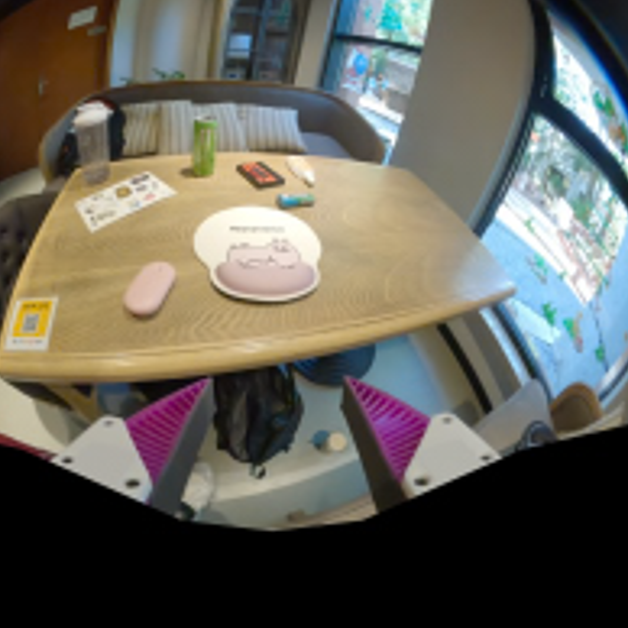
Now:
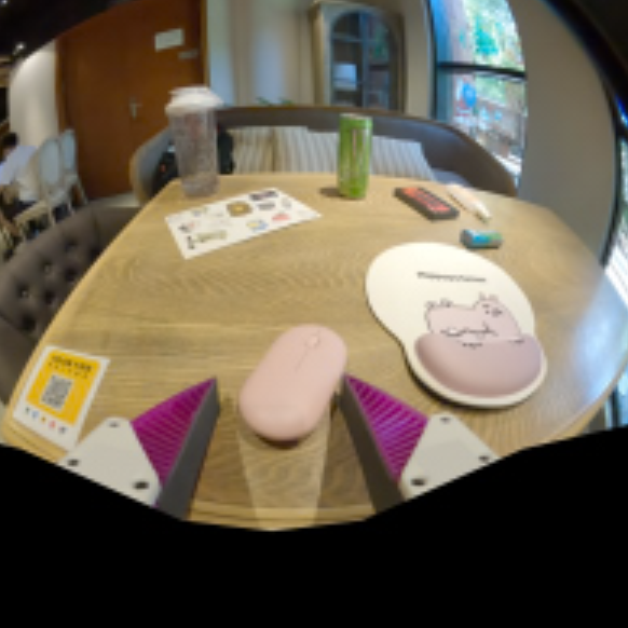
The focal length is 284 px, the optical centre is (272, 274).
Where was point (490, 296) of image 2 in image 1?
[282, 239]
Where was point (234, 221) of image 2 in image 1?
[120, 202]
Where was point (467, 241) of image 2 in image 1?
[280, 203]
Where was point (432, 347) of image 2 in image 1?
[224, 269]
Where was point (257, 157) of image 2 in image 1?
[144, 131]
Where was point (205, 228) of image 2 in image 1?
[102, 209]
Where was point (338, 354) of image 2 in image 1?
[170, 274]
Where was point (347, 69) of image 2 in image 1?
[243, 39]
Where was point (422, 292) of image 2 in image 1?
[230, 239]
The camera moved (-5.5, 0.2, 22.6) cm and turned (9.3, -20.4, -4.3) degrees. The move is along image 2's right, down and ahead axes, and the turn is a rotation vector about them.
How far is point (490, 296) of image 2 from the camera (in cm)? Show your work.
Same point in image 1: (282, 239)
Lens distortion: too large to triangulate
Estimated depth ≈ 25.9 cm
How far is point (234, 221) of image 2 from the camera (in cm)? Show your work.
Same point in image 1: (120, 202)
Lens distortion: too large to triangulate
Estimated depth ≈ 42.3 cm
